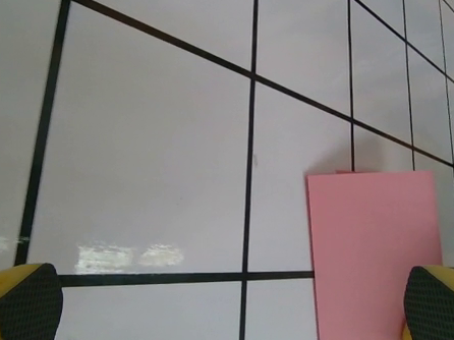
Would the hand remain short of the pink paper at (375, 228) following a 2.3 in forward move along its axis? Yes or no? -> Yes
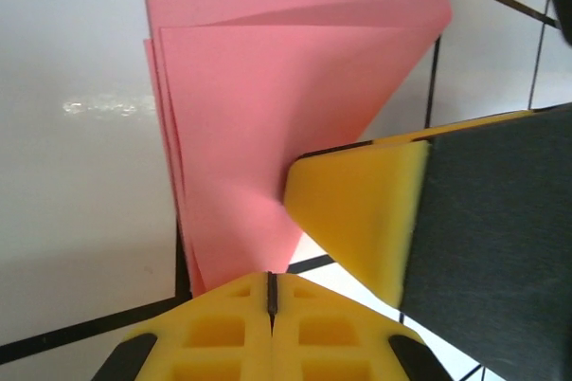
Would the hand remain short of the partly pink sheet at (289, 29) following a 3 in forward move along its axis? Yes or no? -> No
